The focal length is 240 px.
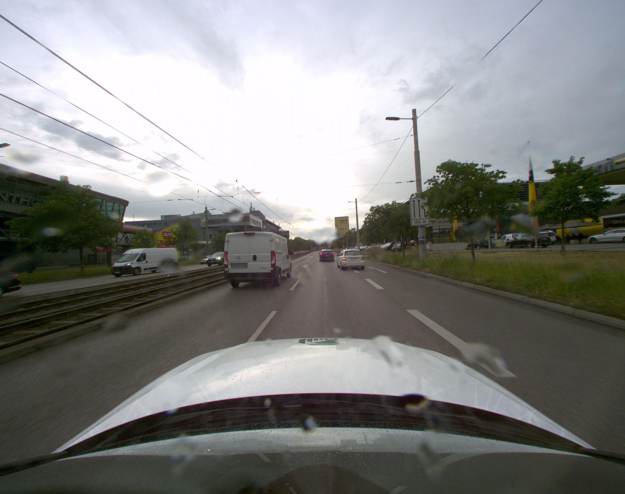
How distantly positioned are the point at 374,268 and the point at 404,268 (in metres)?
1.99

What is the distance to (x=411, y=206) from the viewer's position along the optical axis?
672 inches

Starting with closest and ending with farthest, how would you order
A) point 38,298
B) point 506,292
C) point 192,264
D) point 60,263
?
point 506,292, point 38,298, point 192,264, point 60,263

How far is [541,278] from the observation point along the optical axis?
6.77 metres

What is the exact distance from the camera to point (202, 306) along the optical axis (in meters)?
6.55

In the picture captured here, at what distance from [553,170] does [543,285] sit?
13.4 metres

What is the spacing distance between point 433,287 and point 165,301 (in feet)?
29.0

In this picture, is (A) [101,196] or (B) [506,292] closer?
(B) [506,292]

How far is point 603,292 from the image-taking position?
5.16 m

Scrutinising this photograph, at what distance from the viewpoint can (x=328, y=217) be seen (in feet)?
187

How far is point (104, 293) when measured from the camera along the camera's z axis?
956 centimetres

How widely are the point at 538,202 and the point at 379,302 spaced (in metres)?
16.7

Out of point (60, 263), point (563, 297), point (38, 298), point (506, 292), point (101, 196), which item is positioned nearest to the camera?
point (563, 297)

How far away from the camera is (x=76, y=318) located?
659 centimetres

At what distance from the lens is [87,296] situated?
399 inches

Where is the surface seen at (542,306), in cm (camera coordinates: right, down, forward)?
(564, 143, 584)

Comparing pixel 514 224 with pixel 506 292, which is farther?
pixel 514 224

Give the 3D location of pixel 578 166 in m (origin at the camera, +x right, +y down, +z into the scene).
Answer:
(15.91, -4.72, 14.19)

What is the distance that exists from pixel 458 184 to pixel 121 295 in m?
14.5

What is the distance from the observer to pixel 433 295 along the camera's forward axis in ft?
23.7

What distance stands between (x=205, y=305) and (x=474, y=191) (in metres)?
11.3

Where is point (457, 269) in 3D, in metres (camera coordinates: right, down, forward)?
(6.73, 1.03, 11.04)

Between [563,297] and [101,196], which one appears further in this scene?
[101,196]
